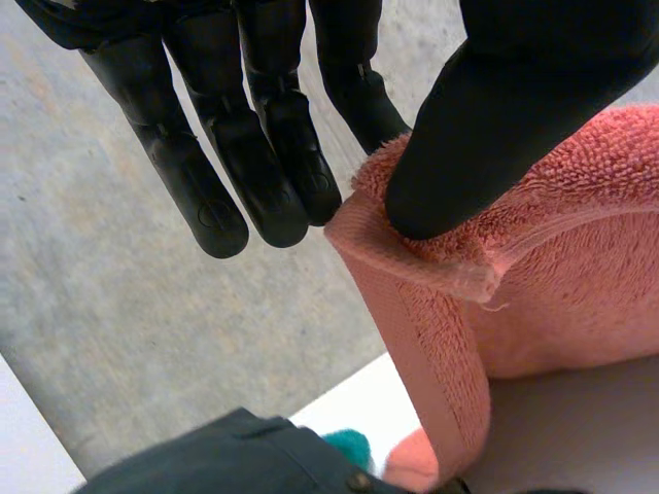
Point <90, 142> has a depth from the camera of 56.9 cm.
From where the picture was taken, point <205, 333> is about 59.5 cm away.
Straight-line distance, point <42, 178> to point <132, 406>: 34.4 cm.
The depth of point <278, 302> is 61.6 cm.
